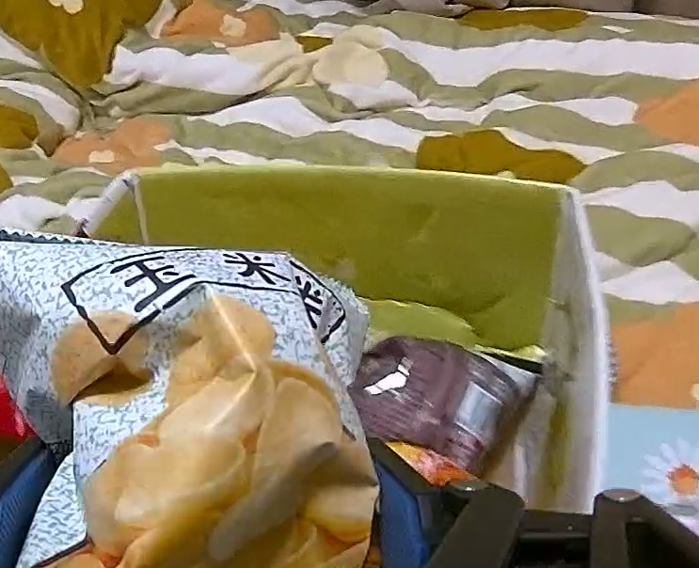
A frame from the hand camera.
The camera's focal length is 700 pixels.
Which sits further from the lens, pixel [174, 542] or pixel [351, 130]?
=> Pixel [351, 130]
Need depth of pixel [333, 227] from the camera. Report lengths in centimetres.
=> About 37.3cm
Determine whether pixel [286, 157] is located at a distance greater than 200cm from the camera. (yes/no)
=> No
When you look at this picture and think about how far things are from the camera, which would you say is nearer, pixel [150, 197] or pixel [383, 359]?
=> Pixel [383, 359]
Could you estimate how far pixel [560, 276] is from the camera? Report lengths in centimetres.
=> About 34.0cm
